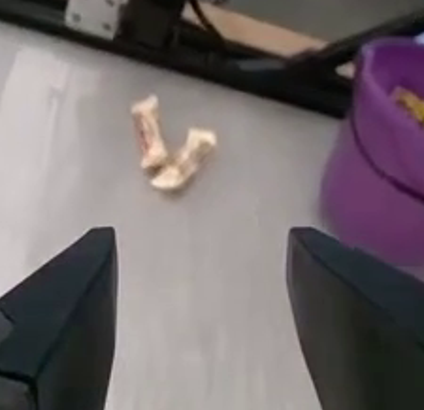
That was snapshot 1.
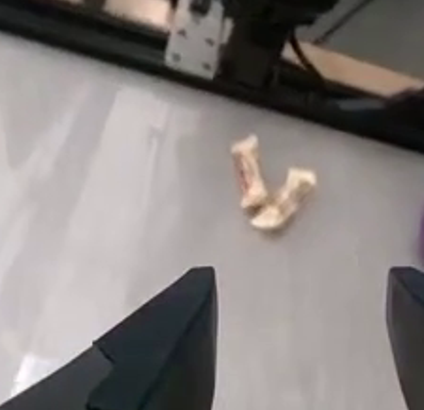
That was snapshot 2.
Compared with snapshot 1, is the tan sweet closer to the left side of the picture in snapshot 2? no
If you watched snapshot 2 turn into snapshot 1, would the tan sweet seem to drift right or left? left
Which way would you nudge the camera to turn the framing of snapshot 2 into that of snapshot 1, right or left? right
